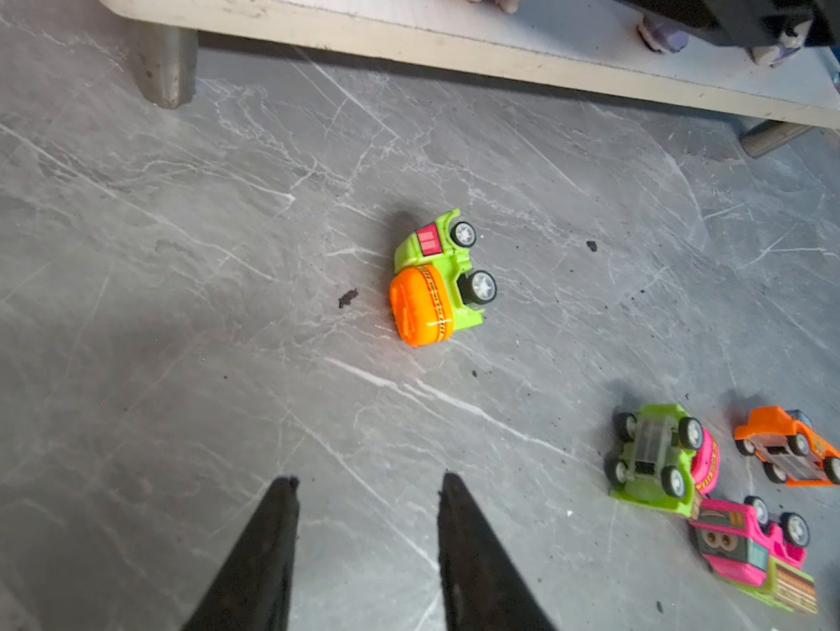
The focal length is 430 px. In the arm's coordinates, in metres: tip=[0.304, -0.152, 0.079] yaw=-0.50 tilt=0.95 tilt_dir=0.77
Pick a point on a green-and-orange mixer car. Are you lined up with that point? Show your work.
Green-and-orange mixer car: pixel (440, 281)
Where the gripper would land if lowered straight down: (289, 489)
Offset right in the picture: about 0.050 m
Offset up in the picture: about 0.069 m
Picture right, in the arm's axes = (cos(yaw), sin(yaw)) = (cos(-0.50), sin(-0.50)) = (0.878, -0.479)
Picture up, in the arm's axes = (-sin(yaw), cos(yaw)) = (0.479, 0.878)
Move = offset right * picture right + offset up * picture up = 0.050 * (0.878, -0.479) + 0.069 * (0.479, 0.878) = (0.077, 0.037) m
New position = tip + move = (0.304, -0.152) + (0.077, 0.037) = (0.381, -0.115) m
Length of the move = sqrt(0.077^2 + 0.037^2) = 0.085 m
Lined up (within 0.02 m)? 0.085 >= 0.02, so no
